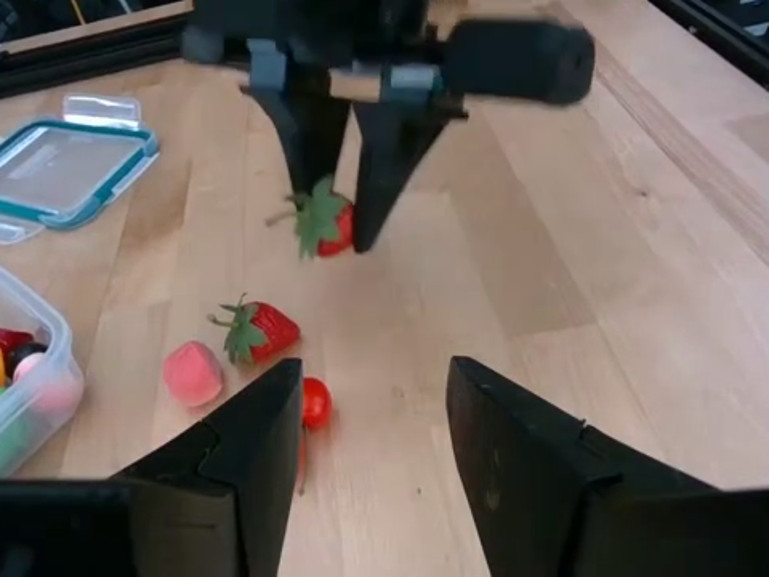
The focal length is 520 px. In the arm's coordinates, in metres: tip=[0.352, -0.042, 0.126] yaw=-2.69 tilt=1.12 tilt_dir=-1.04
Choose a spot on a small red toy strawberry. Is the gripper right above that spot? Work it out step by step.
Small red toy strawberry: at (324, 213)
Spot straight below the gripper: (418, 573)
Offset right in the picture ≈ -0.024 m
Offset up in the picture ≈ 0.136 m
Picture right, in the arm's axes = (cos(yaw), sin(yaw)) = (cos(-2.69), sin(-2.69)) = (-0.900, -0.436)
Picture up, in the arm's axes = (-sin(yaw), cos(yaw)) = (0.436, -0.900)
Move = offset right · picture right + offset up · picture up = -0.024 · (-0.900, -0.436) + 0.136 · (0.436, -0.900) = (0.081, -0.112) m
Target = tip + move = (0.352, -0.042) + (0.081, -0.112) = (0.433, -0.154) m
Distance to move = √(0.081² + (-0.112)²) = 0.138 m
Lined up (within 0.02 m)? 0.138 ≥ 0.02, so no
